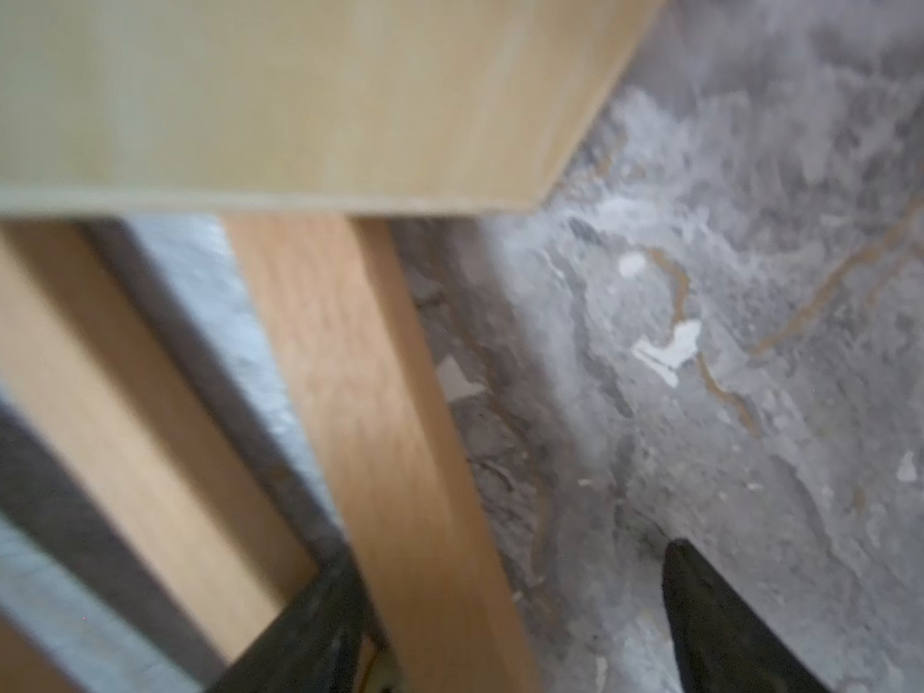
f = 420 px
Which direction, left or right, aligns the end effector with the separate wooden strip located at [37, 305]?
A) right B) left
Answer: B)
